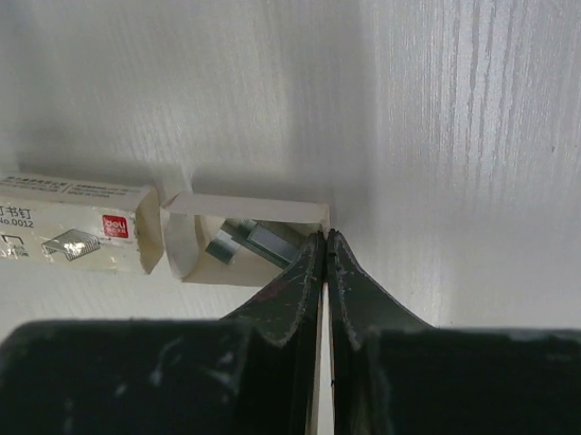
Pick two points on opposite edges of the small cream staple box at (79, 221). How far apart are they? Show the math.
Physical size ≈ 3.2 cm
Edges: (75, 267), (84, 182)
Size in the image = √((84 - 75)² + (267 - 182)²) = 85 px
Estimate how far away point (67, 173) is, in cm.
15.3
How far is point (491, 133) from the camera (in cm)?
13.4
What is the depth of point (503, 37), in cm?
12.1
